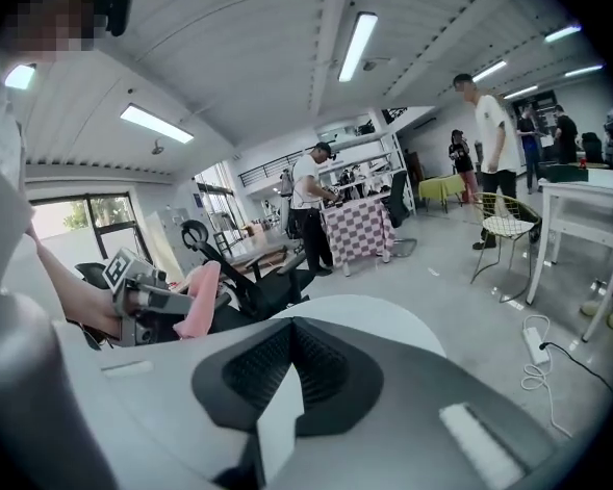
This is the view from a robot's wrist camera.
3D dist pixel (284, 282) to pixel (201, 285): 96 cm
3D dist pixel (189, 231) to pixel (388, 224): 171 cm
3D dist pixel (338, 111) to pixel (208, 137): 271 cm
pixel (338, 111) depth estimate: 275 cm
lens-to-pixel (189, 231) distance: 78 cm
